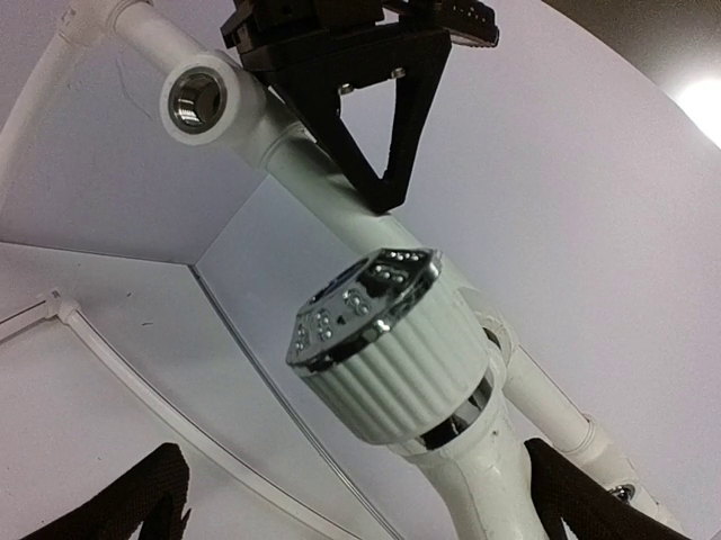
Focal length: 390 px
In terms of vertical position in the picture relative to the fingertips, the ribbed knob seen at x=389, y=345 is further up.
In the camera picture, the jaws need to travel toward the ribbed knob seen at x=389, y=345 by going up.
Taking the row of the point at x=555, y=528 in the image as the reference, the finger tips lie above it.
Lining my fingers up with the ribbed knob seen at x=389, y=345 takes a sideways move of 4 millimeters to the right.
